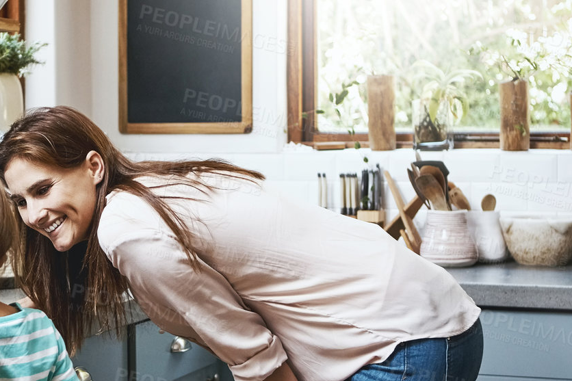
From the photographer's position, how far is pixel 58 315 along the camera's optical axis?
73.9 inches

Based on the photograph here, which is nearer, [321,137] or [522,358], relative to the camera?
[522,358]

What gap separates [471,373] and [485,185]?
1.63 m

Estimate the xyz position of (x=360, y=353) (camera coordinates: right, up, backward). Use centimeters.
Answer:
(12, -27, -179)

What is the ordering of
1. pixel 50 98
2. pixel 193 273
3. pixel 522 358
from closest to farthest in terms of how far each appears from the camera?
pixel 193 273 → pixel 522 358 → pixel 50 98

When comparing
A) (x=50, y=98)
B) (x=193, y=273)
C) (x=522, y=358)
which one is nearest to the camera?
(x=193, y=273)

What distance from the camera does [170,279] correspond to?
1603 millimetres

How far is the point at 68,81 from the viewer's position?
356cm

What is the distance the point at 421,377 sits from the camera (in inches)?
69.9

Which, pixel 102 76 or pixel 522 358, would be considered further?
pixel 102 76

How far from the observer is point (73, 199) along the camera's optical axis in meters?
1.68

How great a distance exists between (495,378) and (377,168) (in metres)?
0.90

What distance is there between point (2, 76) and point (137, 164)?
4.45ft

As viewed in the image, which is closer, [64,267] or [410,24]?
[64,267]

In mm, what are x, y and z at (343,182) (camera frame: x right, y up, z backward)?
(177, 26, -3437)

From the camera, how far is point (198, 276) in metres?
1.62

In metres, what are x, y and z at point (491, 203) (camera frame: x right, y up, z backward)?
(0.62, -0.04, -3.36)

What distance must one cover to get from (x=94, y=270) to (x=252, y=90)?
1906 mm

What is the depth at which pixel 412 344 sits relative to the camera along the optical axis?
5.88 ft

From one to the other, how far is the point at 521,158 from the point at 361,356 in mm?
1759

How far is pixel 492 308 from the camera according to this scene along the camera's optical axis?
9.06ft

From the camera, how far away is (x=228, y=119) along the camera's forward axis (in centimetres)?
361

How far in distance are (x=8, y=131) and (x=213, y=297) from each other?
0.41 m
